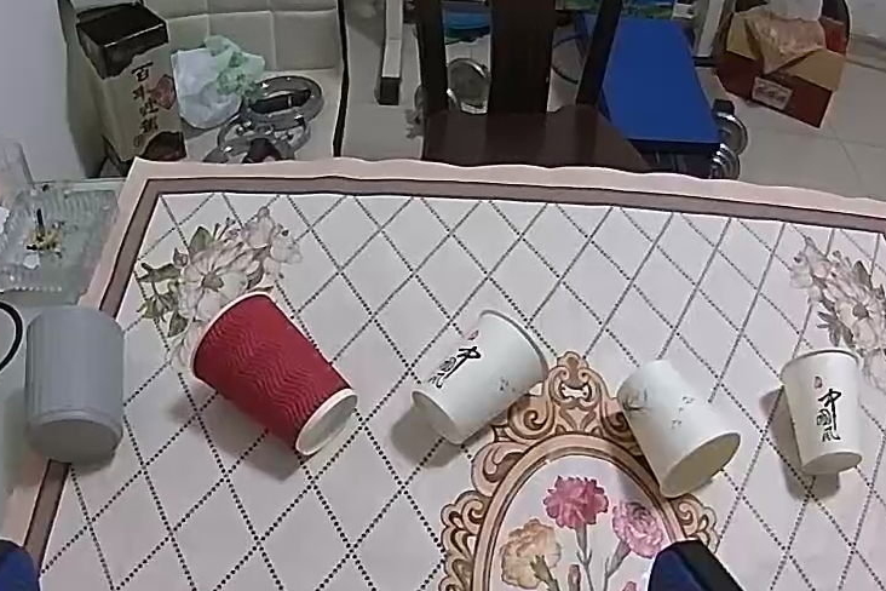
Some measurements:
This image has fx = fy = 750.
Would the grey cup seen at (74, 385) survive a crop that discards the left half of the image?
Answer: no
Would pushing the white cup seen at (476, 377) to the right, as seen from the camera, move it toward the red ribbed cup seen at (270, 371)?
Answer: no
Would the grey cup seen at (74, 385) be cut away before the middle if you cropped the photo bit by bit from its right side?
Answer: no
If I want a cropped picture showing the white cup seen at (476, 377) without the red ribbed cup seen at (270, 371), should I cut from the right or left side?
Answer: left
